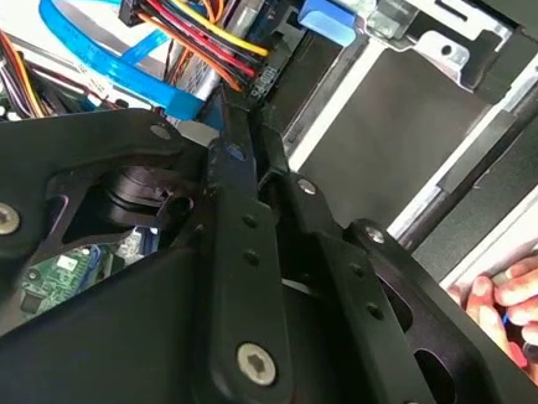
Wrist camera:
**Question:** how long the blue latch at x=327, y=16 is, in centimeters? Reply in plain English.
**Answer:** Taking its longest dimension, the blue latch at x=327, y=16 measures about 1.7 cm.

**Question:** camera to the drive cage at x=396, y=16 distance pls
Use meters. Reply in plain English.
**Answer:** From where the picture was taken, the drive cage at x=396, y=16 is about 0.150 m away.

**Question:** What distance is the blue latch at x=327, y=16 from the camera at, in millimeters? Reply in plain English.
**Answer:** The camera is separated from the blue latch at x=327, y=16 by 141 mm.

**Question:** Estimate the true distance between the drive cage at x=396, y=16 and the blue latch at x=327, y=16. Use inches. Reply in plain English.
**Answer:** As the crow flies, the drive cage at x=396, y=16 to the blue latch at x=327, y=16 is 1.0 in.

